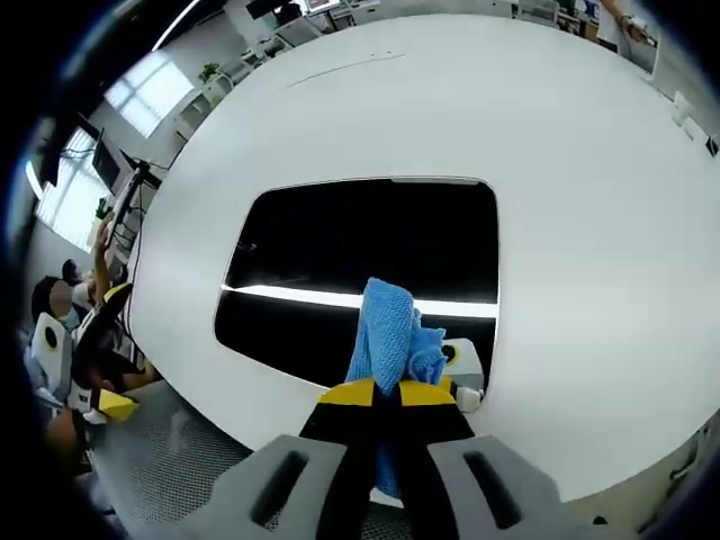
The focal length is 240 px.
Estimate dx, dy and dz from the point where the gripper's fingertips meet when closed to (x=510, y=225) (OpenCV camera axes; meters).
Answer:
(0.081, -0.089, 0.009)

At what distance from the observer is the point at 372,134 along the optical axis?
0.663ft

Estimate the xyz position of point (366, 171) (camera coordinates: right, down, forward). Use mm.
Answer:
(-4, -87, 185)

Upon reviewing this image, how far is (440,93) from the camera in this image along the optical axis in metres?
0.204

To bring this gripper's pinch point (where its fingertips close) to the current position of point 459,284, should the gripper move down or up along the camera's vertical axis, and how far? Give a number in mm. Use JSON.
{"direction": "up", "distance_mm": 50}

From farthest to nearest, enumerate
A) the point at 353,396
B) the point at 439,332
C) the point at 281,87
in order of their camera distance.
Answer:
the point at 281,87 → the point at 439,332 → the point at 353,396

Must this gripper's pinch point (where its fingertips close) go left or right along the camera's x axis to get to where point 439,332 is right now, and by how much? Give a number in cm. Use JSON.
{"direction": "right", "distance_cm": 2.1}

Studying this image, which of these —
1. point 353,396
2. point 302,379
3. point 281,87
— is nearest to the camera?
point 353,396

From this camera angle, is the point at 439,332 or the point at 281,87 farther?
the point at 281,87

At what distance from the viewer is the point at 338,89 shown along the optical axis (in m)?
0.264

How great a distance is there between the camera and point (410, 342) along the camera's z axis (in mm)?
103

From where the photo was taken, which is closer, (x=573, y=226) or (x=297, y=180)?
(x=573, y=226)

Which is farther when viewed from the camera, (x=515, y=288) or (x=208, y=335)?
(x=208, y=335)

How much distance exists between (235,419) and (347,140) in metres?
0.278

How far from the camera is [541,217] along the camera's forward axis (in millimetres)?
132

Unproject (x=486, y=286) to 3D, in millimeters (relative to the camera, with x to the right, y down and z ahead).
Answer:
(67, 6, 127)

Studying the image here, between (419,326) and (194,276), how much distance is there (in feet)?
0.821

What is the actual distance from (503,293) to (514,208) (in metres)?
0.063

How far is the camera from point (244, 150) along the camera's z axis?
0.898 ft

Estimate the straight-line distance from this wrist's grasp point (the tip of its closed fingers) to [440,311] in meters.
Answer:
0.045

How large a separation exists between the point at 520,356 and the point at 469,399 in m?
0.039

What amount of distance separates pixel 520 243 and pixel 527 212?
27 mm

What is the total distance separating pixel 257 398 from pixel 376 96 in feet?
1.109

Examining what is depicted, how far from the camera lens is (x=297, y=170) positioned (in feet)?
0.697

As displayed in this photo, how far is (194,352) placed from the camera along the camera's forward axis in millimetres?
183

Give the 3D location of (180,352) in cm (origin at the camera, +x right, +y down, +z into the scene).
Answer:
(-21.2, 8.6, 18.9)

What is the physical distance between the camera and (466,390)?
10.9cm
